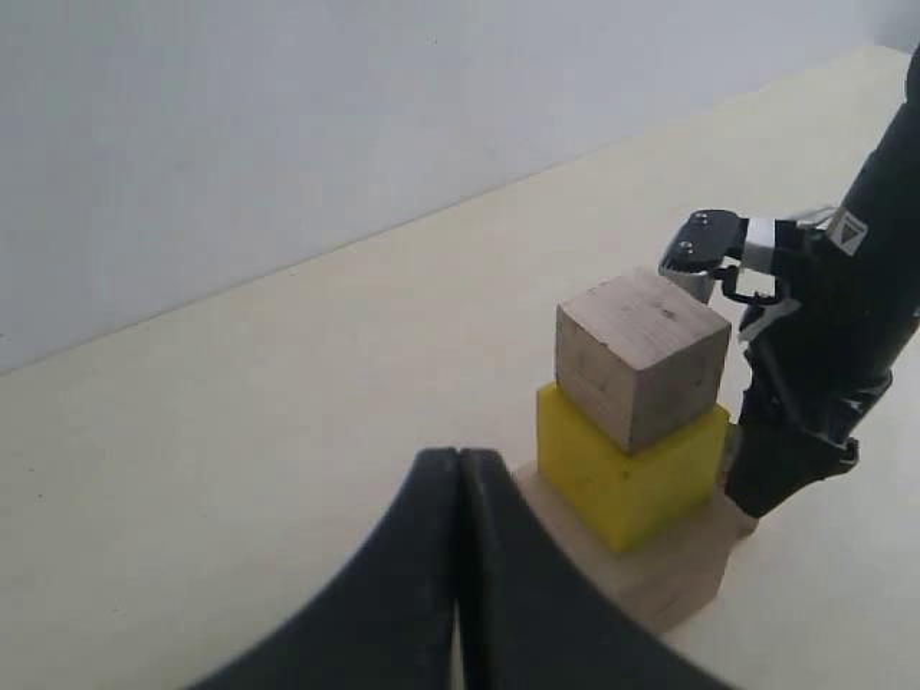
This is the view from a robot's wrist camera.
When handing tools across in bottom-to-top image order, which of the yellow cube seen at [627, 496] or the wooden cube seen at [640, 348] passes over first? the yellow cube
If the items were numbered upward starting from the bottom of the picture, which of the yellow cube seen at [627, 496] or the wooden cube seen at [640, 348] gets the smaller number? the yellow cube
